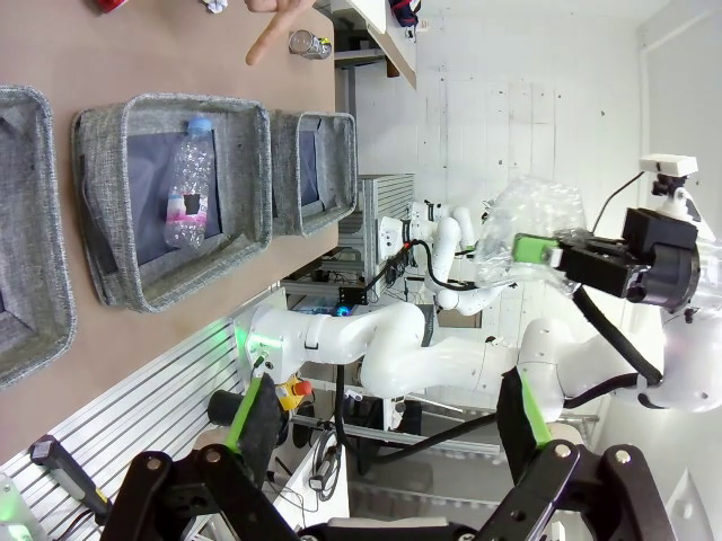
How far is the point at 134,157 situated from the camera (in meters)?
0.413

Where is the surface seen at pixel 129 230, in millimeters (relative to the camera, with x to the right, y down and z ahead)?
(-218, -43, 333)

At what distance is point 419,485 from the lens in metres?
3.026

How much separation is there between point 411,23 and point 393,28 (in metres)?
0.320

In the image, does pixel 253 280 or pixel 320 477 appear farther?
pixel 320 477

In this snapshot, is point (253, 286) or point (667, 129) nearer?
point (253, 286)

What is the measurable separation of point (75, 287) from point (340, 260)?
2.452m

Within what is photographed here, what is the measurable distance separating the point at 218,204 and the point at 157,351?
23.4 cm

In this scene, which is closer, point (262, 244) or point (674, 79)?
point (262, 244)

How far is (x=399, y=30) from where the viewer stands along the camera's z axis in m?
2.210

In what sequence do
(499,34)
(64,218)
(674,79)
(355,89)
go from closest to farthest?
(64,218)
(674,79)
(499,34)
(355,89)

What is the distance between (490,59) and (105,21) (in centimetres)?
352.3

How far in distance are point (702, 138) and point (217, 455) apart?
2928mm

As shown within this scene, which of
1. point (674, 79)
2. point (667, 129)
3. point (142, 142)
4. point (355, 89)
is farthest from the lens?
point (355, 89)

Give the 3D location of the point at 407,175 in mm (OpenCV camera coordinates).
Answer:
(278, -675, 2651)

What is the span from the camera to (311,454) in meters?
1.087

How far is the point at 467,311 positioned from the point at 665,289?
157.5 cm

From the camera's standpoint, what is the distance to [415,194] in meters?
3.620

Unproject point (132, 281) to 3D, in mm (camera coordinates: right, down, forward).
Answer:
(-225, 4, 351)

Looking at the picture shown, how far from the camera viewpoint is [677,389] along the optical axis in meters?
0.367

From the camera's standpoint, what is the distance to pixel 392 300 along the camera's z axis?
92.87 inches

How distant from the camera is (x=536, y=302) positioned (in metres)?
3.440

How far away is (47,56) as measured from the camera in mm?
272
